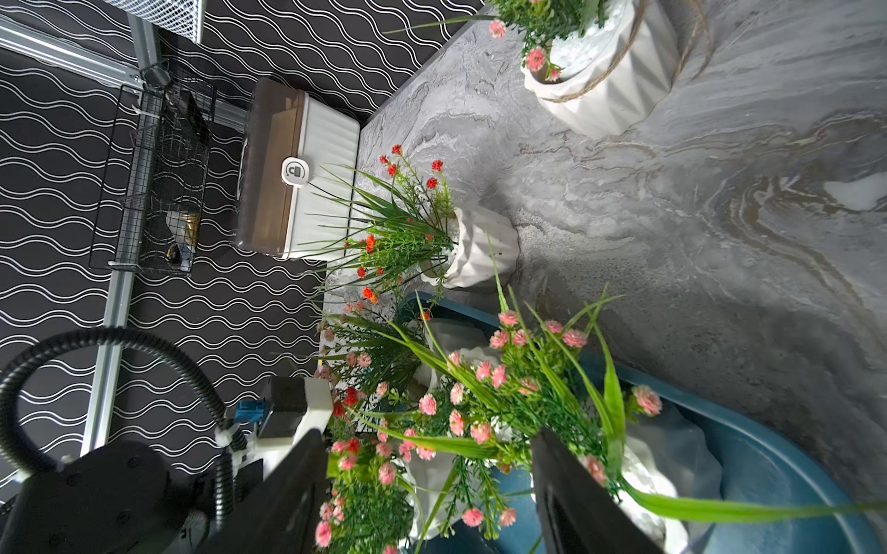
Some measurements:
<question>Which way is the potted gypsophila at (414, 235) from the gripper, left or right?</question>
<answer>Left, as far as I can tell.</answer>
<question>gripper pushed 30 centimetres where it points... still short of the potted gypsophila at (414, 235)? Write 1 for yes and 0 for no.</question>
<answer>0</answer>
